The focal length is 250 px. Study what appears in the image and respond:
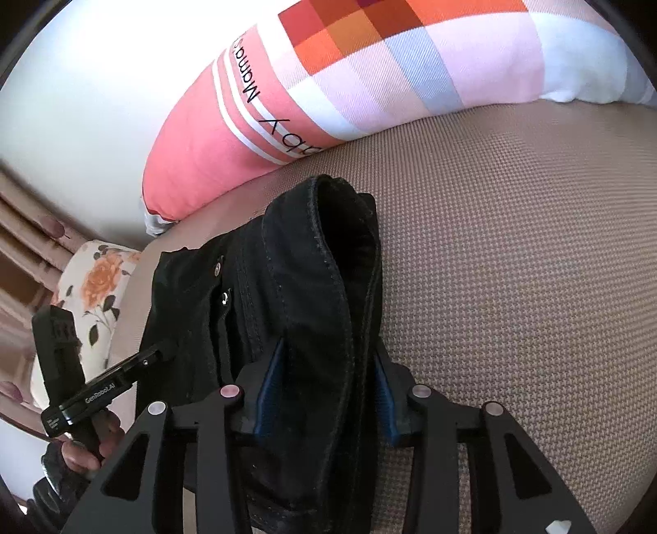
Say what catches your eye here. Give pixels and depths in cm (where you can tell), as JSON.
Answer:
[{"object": "pants", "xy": [320, 267], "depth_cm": 10.4}, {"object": "floral pillow", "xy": [95, 288]}]

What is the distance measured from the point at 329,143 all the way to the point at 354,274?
17.1 cm

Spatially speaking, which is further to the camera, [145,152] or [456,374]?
[145,152]

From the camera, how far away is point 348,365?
0.092 m

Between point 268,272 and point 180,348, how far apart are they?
0.123 m

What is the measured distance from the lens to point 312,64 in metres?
0.148

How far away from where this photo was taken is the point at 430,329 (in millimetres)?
118

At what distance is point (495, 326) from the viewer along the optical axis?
10.0 cm

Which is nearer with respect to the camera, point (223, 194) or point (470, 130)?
point (470, 130)

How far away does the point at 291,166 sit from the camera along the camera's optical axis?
267mm

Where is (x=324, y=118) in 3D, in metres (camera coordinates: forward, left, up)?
(0.192, 0.003, 0.141)

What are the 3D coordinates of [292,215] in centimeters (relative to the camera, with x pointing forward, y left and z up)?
(11.3, 1.6, 2.9)

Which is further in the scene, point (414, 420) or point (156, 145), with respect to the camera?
point (156, 145)

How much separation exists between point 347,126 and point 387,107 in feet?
0.139

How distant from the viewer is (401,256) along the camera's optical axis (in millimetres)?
145

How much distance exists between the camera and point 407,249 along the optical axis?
14.5 cm

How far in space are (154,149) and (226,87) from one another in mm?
222

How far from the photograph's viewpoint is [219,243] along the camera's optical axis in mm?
187
